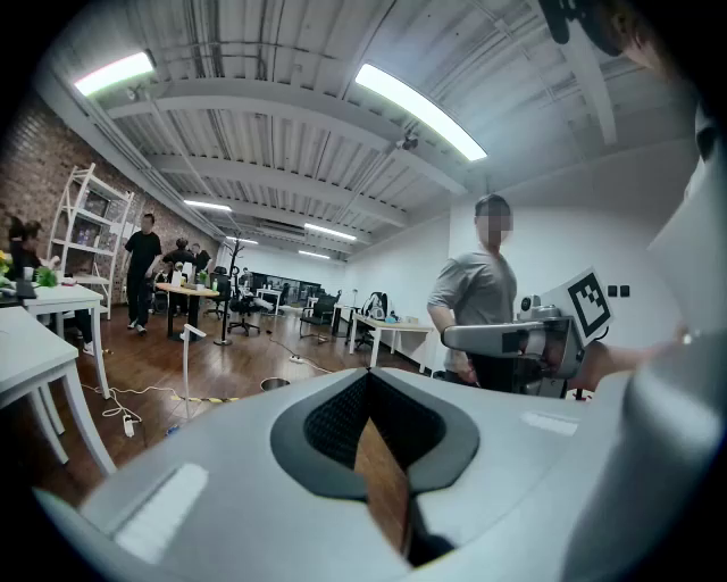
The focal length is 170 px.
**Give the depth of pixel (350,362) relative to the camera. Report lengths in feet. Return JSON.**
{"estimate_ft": 8.7}

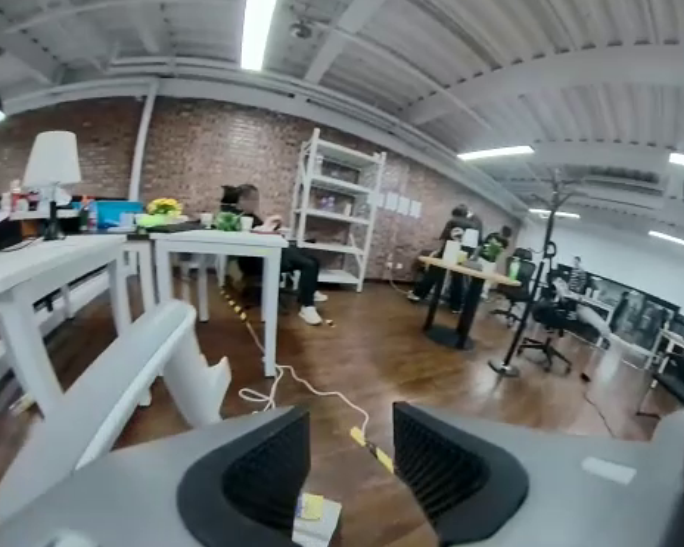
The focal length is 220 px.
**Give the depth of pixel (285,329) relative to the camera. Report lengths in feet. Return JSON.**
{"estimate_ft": 5.7}

